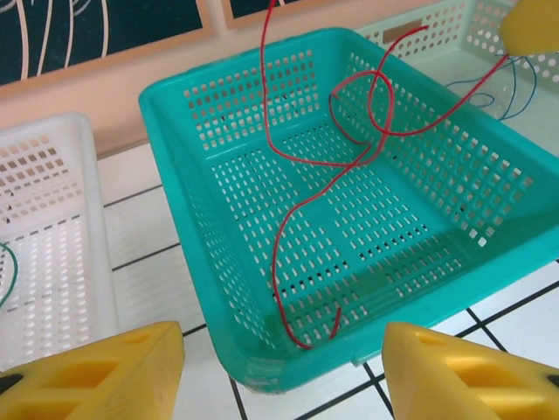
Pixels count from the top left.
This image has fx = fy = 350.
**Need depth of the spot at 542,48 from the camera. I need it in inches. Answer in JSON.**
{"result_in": 5.3}

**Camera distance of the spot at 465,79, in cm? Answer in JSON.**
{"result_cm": 49.5}

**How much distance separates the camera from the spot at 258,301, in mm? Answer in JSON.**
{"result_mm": 304}

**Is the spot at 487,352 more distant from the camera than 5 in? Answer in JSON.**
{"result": false}

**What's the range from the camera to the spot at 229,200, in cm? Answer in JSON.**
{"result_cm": 39.6}

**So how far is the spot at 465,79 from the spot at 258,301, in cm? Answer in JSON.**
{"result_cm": 43.8}

